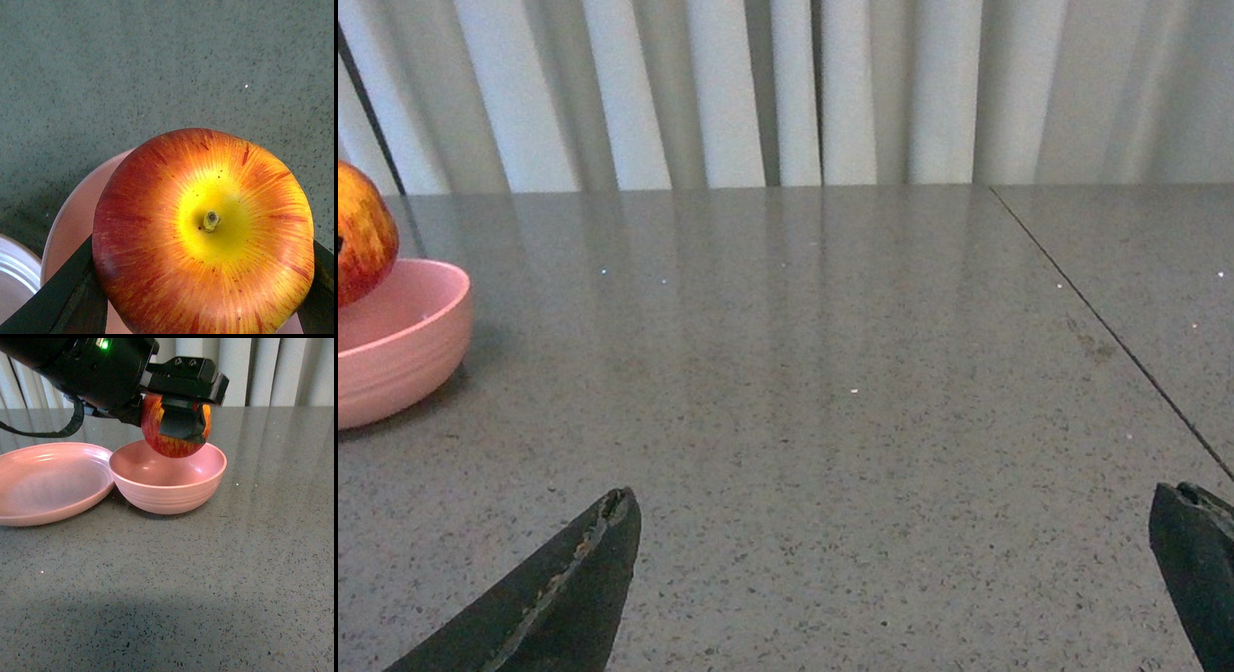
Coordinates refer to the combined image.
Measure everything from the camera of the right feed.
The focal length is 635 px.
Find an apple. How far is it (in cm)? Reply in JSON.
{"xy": [351, 233], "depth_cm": 31.6}
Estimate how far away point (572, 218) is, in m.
0.628
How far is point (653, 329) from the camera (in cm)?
42.1
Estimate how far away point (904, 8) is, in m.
0.662
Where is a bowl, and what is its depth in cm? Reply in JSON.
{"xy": [387, 359], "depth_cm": 29.2}
